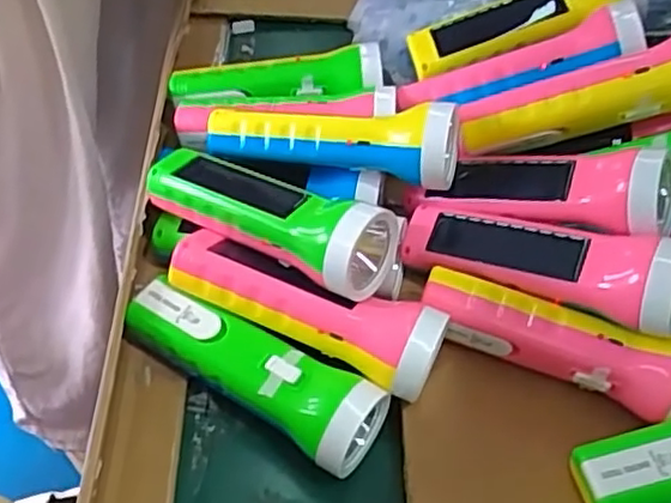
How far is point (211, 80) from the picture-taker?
22.20 inches

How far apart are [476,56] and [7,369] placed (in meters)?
0.72

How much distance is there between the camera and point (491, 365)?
1.426ft

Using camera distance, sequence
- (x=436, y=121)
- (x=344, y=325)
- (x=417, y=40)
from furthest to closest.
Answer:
(x=417, y=40) > (x=436, y=121) > (x=344, y=325)

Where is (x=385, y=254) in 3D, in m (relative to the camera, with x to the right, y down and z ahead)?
(0.028, 0.002, 0.415)

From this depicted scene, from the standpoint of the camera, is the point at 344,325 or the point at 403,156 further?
the point at 403,156

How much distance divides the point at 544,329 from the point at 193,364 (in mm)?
200

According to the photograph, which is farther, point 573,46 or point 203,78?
point 203,78

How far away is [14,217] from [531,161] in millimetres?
554

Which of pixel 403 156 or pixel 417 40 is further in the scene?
pixel 417 40

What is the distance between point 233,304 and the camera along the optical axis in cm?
42.2

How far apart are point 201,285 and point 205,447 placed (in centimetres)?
9.5

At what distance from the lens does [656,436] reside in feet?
1.27

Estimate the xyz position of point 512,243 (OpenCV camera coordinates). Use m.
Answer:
(0.103, -0.004, 0.439)

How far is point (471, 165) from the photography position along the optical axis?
1.572 ft

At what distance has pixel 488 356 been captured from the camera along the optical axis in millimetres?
435

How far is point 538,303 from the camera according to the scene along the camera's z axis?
0.43m

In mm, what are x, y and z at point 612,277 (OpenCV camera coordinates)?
(150, 14, 409)

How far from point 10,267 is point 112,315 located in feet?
0.41

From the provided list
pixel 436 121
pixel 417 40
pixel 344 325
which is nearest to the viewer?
pixel 344 325

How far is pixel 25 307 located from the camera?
33.70 inches

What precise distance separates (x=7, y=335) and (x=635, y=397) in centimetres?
74.1

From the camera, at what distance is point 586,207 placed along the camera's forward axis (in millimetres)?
432
